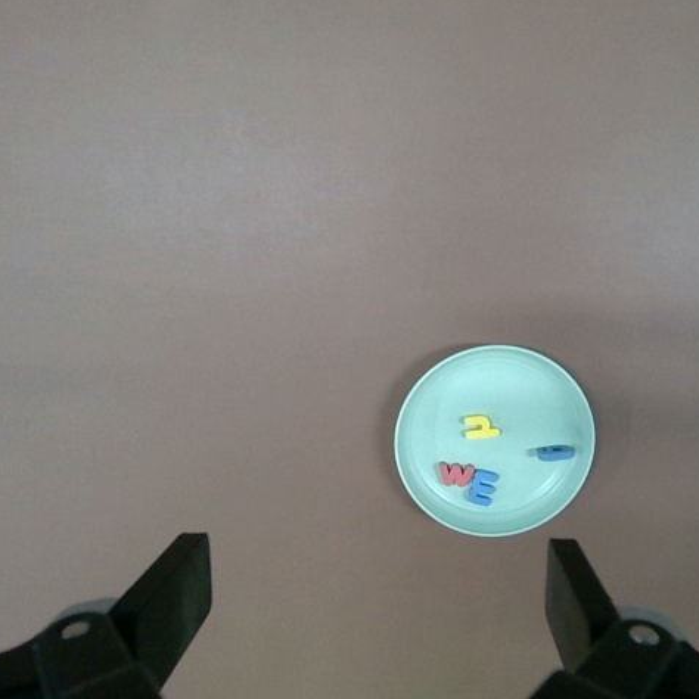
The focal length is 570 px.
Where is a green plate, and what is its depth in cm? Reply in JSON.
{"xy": [494, 474], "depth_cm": 59.3}
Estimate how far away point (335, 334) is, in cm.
57.5
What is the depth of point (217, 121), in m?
0.538
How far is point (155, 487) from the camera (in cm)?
60.0
